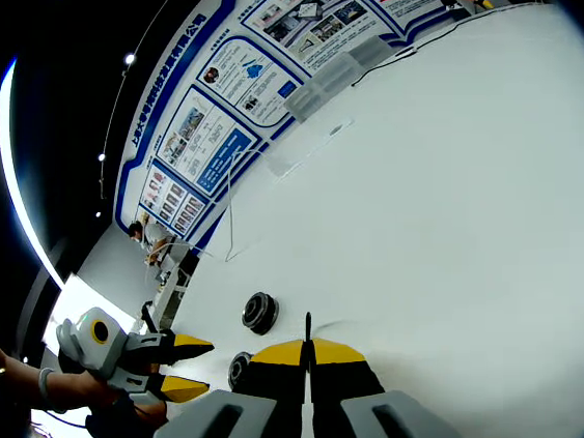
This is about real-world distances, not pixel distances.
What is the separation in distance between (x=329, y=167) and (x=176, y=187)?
9.756 ft

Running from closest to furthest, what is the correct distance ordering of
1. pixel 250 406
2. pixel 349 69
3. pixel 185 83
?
pixel 250 406
pixel 349 69
pixel 185 83

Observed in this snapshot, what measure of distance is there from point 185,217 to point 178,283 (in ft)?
4.839

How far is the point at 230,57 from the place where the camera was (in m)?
1.655

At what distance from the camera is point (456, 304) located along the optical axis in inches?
3.35

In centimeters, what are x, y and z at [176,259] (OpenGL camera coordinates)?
(-126.4, -41.5, -213.7)

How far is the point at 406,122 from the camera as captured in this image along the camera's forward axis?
0.816 ft

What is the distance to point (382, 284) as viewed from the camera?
13.6cm

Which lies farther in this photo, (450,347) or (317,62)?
(317,62)

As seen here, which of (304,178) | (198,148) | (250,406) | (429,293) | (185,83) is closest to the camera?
(250,406)

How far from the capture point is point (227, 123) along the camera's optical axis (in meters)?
2.147

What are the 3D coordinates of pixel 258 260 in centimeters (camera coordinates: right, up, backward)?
(-5.2, -6.3, -33.2)

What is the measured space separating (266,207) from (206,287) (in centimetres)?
24.4

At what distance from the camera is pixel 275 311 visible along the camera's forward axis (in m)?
0.206

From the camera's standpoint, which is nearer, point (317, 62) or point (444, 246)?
point (444, 246)

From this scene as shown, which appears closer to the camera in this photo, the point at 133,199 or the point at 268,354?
the point at 268,354

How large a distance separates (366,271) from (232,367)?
151 mm

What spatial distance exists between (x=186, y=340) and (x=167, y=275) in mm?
2175

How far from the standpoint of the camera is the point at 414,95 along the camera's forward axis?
28.3 centimetres

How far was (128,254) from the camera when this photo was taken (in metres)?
3.488

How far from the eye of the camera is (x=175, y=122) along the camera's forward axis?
216.3 centimetres

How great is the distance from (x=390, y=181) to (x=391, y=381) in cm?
17.7

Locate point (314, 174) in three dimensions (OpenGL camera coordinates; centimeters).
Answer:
(4.0, 8.0, -38.5)
